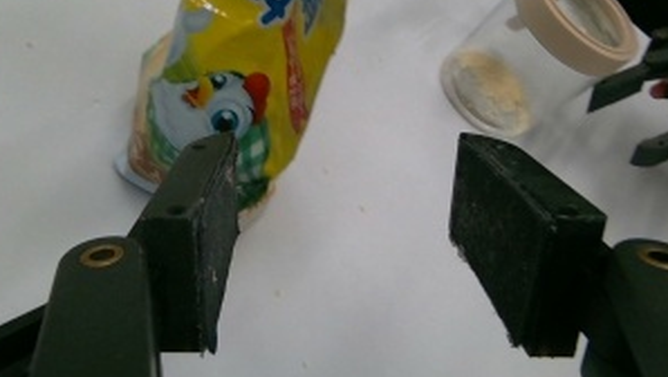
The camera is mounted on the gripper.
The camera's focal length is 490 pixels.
Prompt: which is deeper the jar @ (541, 39) or the point at (258, 129)
Response: The jar @ (541, 39) is further.

Prompt: How far does the camera sit from the pouch @ (256, 52)?
Response: It's about 6.3 inches away.

Prompt: Any idea how far the pouch @ (256, 52) is from the point at (162, 140)?
Response: About 2.1 inches, straight-line.

Prompt: Kindly provide the distance between the point at (536, 138) and the jar @ (541, 39).
Response: They're about 4.2 inches apart.

Prompt: please estimate depth for the point at (536, 138)
Response: It's about 14.8 inches away.

Prompt: Range to the point at (478, 328)?
Response: Maybe 10.8 inches.

